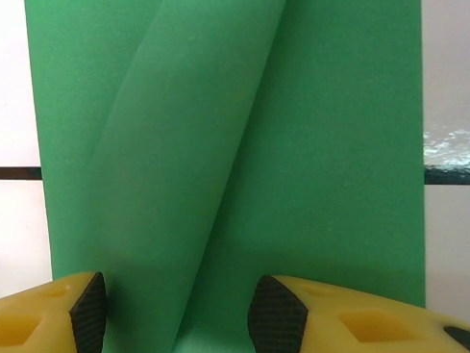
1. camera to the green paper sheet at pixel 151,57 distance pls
I'd estimate 8.2 cm.
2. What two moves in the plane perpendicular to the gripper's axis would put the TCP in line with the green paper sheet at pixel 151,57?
0.8 cm left and 5.4 cm up.
